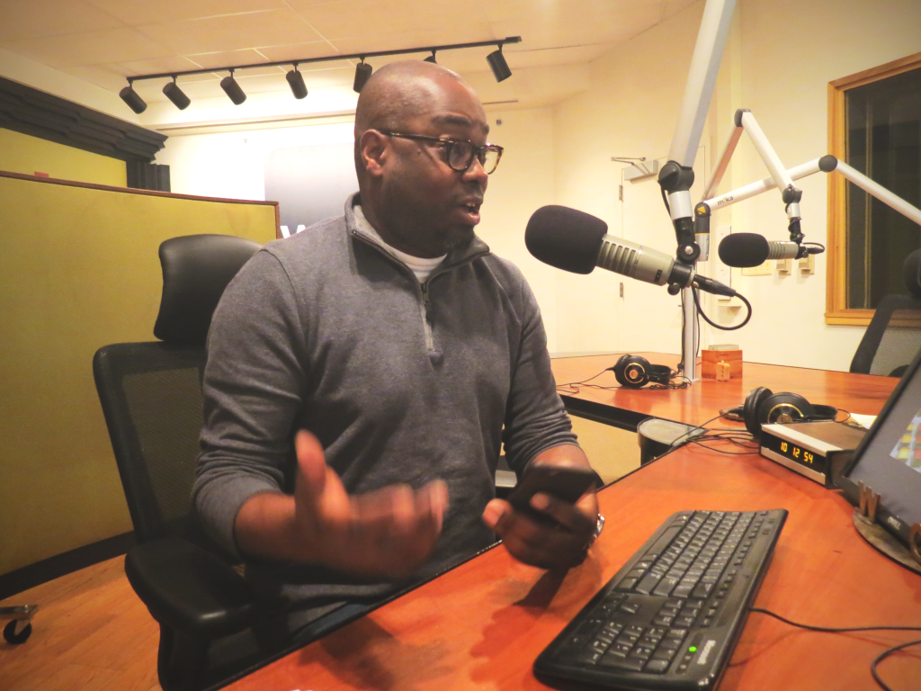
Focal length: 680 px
the smartphone real width - 5.7 centimeters
the microphone at (605, 252) real width - 6.8 centimeters
estimated 3D distance, the microphone at (605, 252) to the headphones at (780, 409) - 45.5 centimeters
the headphone ear cup at (784, 408)-the microphone at (605, 252) closer to camera - the microphone
the headphone ear cup at (784, 408) estimated length - 8.7 centimeters
length of the microphone at (605, 252) - 29.2 centimeters
